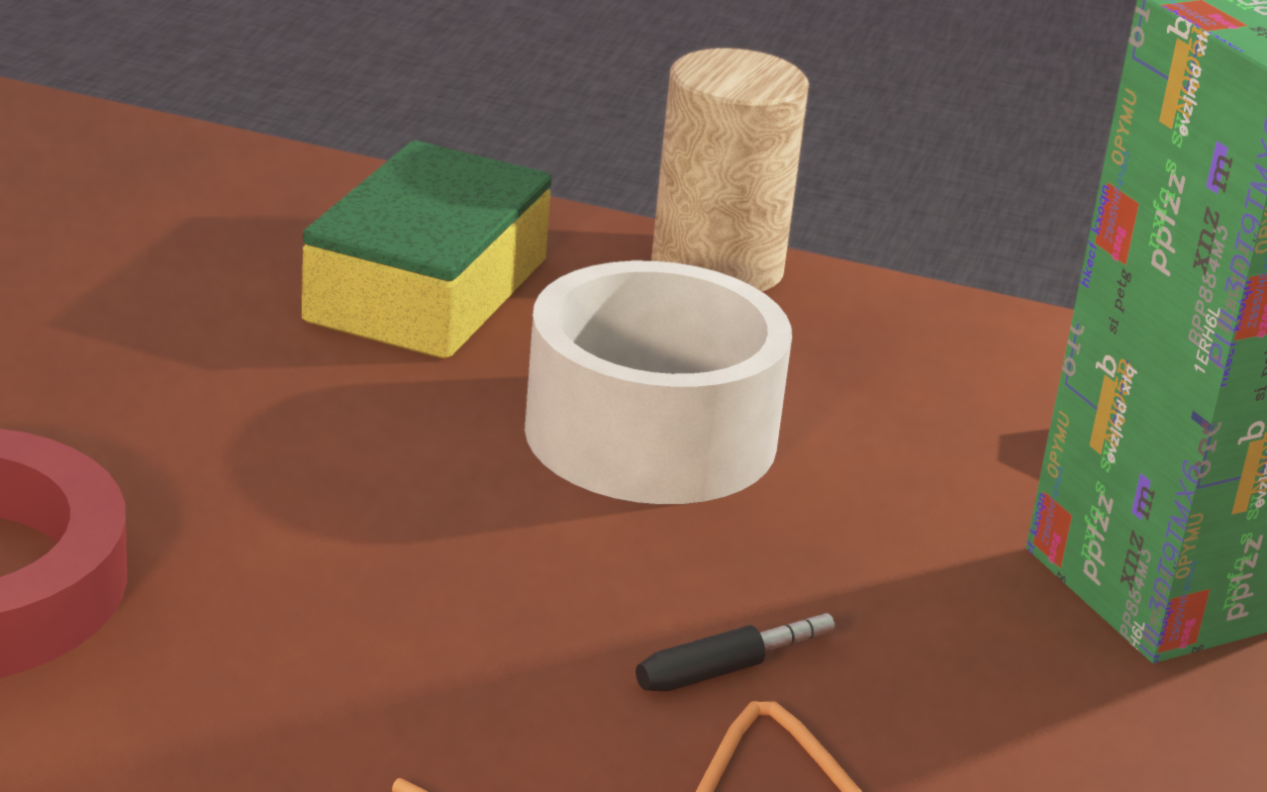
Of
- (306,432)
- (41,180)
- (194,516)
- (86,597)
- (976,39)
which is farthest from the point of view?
(976,39)

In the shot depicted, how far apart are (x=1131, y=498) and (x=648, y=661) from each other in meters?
0.168

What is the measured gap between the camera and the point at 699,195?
3.109ft

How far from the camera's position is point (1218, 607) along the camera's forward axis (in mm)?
773

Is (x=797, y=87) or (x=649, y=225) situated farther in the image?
(x=649, y=225)

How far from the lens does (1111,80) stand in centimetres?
288.0

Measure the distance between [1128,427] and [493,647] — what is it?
216 millimetres

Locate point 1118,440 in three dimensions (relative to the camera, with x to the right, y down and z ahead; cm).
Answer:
(15.8, 1.4, 76.8)

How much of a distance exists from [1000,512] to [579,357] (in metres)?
0.162

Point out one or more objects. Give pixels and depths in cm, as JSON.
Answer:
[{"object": "sponge", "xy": [425, 248], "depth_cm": 89.6}]

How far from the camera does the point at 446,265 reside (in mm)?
885

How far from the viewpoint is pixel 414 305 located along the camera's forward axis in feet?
2.941

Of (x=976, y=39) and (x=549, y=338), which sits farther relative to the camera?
(x=976, y=39)

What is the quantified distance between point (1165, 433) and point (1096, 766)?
0.108 meters

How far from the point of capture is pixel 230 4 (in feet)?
9.348

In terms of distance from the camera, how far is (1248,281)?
0.701m

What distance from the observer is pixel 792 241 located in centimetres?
242.3

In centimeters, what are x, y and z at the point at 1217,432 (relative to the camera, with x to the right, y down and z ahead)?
(18.0, 1.1, 72.8)
